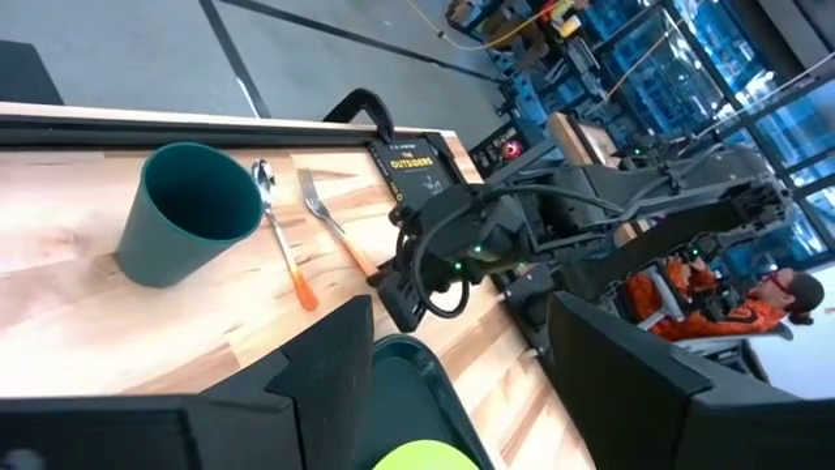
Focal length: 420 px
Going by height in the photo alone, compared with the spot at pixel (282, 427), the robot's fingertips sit higher.
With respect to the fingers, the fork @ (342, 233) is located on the left.
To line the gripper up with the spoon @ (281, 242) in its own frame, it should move 162 mm to the left and 102 mm down.
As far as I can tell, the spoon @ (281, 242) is 452 mm from the camera.
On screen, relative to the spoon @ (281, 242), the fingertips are lower.
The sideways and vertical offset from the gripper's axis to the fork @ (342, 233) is 110 mm to the left and 117 mm down.
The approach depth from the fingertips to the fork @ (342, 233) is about 401 mm.
